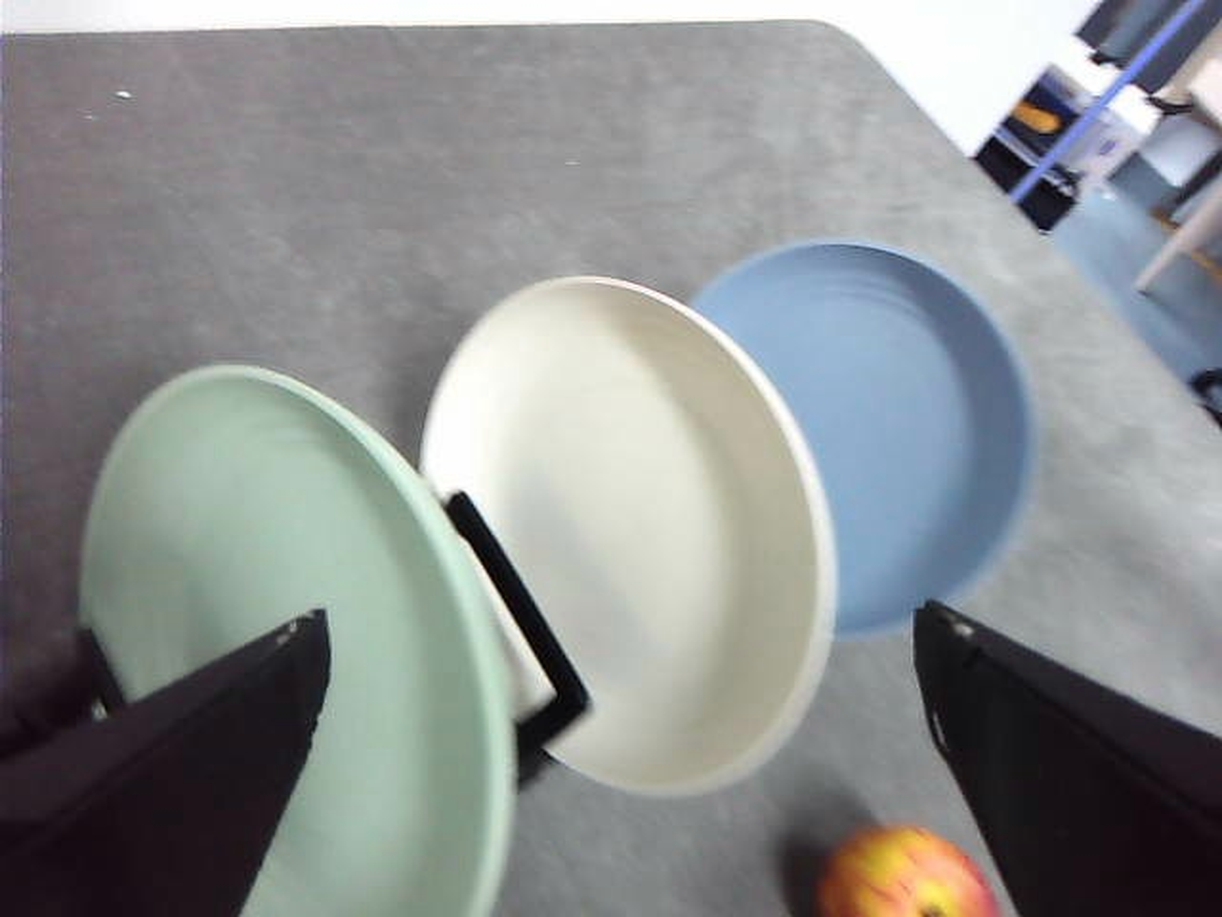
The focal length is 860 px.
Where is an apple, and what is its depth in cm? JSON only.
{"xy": [892, 870], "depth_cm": 36.2}
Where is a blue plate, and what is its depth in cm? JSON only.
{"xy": [898, 377], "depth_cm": 43.7}
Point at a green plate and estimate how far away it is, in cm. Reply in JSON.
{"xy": [252, 507], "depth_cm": 28.4}
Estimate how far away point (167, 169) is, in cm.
48.6
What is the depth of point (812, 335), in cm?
45.4
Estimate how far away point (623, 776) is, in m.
0.348
